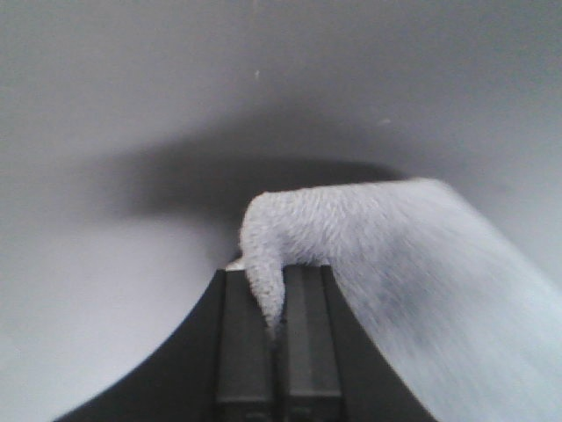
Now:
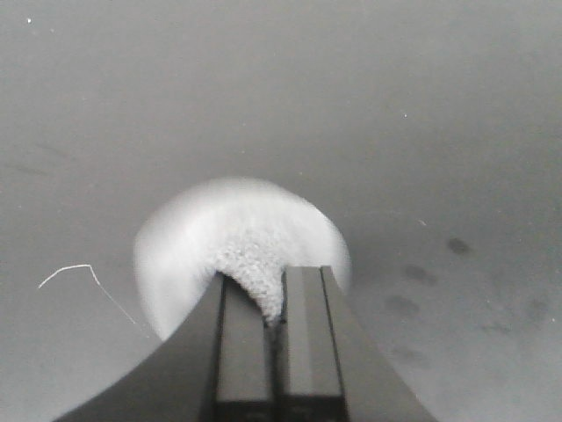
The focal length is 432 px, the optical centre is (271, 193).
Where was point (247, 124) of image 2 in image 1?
[262, 18]
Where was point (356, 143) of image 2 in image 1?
[490, 56]
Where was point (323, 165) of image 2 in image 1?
[419, 110]
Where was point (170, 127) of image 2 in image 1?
[105, 30]
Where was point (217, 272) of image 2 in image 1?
moved
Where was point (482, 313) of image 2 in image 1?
out of view
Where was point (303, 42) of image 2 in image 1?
out of view
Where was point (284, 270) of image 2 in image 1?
moved
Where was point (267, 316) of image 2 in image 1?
moved
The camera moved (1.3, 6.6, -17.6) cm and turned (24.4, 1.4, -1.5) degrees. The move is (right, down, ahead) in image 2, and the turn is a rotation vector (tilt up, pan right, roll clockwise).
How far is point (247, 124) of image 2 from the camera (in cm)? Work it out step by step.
In image 1: (262, 18)
Lens distortion: small
Corrected for the turn = (262, 18) rotated by (-24.4, -1.4, 1.5) degrees = (254, 210)
Disparity in y = 210 − 124 = 86 px
Pixels from centre = 210 − 193 = 17 px
Depth = (focal length × move down − pixels from centre × move ahead) / disparity = (432 × 6.6 − 17 × (-17.6)) / 86 = (2851.2 − (-299.2)) / 86 = 3150.4 / 86 = 36.6 cm
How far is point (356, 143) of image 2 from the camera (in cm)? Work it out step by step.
In image 1: (490, 56)
Lens distortion: small
Corrected for the turn = (490, 56) rotated by (-24.4, -1.4, 1.5) degrees = (470, 250)
Disparity in x = 470 − 356 = 114 px
Pixels from centre = 470 − 271 = 199 px
Depth = (focal length × move right − pixels from centre × move ahead) / disparity = (432 × 1.3 − 199 × (-17.6)) / 114 = (561.6 − (-3502.4)) / 114 = 4064 / 114 = 35.6 cm
